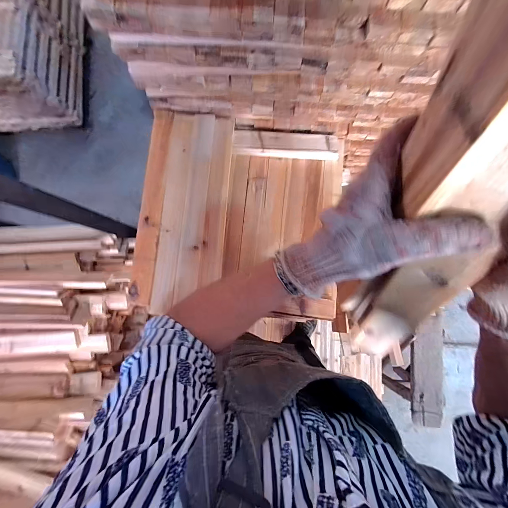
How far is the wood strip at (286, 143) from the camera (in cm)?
65.3
